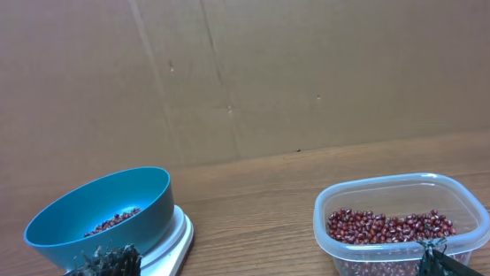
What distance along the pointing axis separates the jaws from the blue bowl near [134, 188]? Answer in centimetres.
30.6 centimeters.
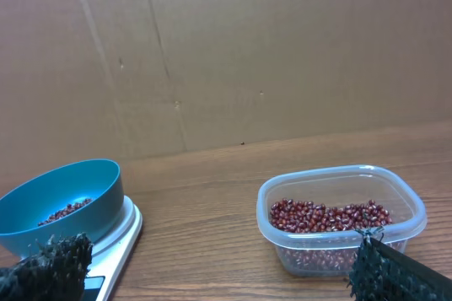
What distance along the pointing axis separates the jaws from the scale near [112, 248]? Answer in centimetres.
19.9 centimeters.
